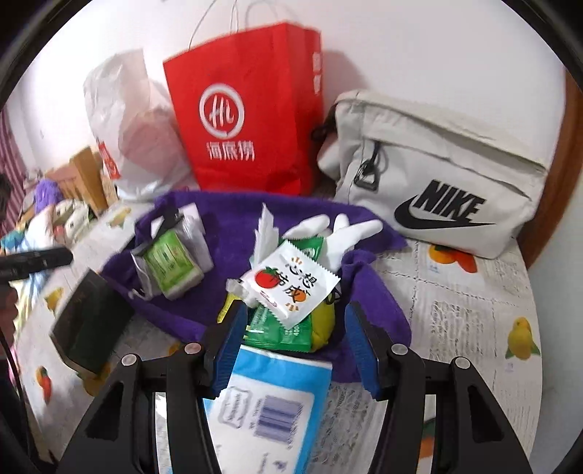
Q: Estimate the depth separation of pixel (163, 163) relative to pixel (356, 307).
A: 25.4 cm.
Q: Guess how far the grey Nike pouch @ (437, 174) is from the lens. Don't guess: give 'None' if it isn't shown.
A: 21.4 cm.
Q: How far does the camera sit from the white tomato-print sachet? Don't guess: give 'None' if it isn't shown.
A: 18.4 cm.
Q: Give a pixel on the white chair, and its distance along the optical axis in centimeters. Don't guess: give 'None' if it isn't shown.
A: None
